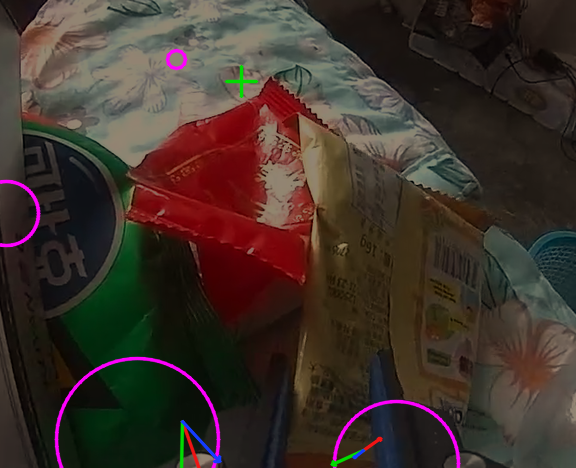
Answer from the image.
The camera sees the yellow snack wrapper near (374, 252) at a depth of 14.1 centimetres.
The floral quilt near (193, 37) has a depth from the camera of 24.5 centimetres.
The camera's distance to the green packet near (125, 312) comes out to 13.2 centimetres.
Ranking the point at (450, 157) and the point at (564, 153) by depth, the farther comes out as the point at (564, 153).
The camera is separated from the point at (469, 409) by 16.8 centimetres.
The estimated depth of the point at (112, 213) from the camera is 14.4 centimetres.
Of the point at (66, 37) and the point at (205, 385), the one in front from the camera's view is the point at (205, 385).
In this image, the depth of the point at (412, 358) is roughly 14.2 centimetres.
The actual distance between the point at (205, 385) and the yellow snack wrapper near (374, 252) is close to 5.8 centimetres.
